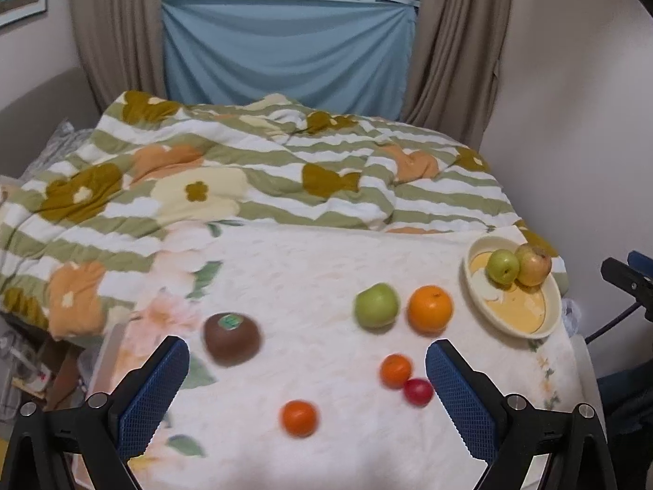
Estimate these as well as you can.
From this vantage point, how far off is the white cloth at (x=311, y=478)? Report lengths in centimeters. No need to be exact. It's 22 cm away.
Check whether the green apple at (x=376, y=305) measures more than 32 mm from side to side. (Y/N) Y
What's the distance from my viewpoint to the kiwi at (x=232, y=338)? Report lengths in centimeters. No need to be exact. That's 28 cm.
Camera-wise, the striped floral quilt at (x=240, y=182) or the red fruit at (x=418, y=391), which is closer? I'd say the red fruit.
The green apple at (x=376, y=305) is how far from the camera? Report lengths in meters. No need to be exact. Depth: 0.31 m.
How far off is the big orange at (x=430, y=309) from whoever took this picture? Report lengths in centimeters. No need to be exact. Roughly 31 cm from the viewpoint.
